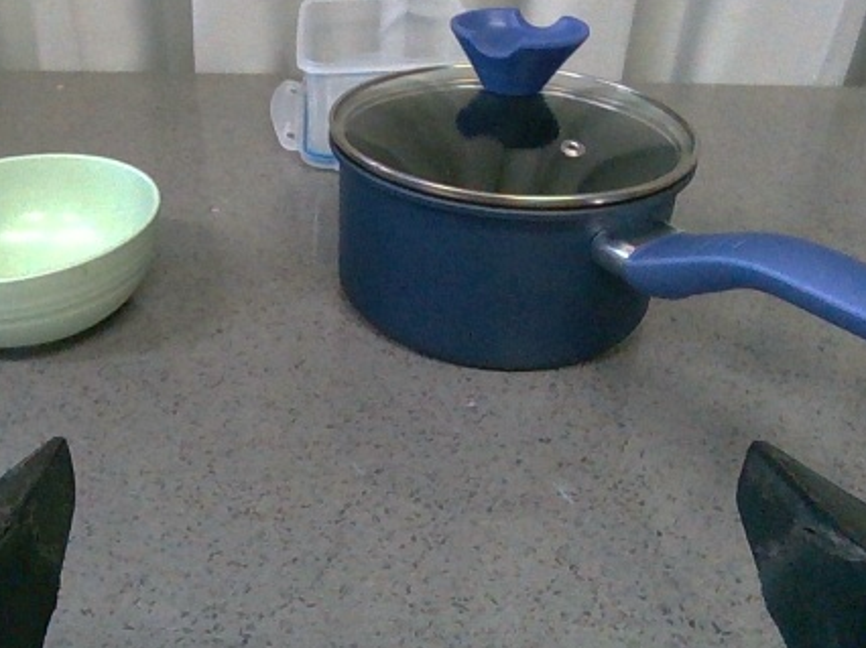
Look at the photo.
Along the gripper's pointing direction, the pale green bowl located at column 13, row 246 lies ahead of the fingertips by thirty-one centimetres.
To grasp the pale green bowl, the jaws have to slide left.
